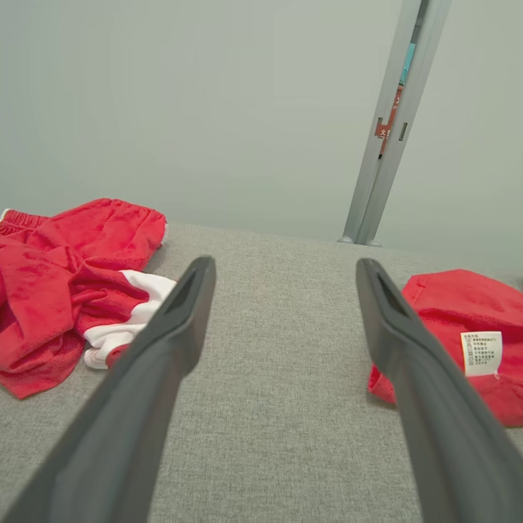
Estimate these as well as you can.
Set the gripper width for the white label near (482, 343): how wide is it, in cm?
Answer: 2.5 centimetres or so.
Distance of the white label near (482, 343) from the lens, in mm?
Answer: It's about 236 millimetres away.
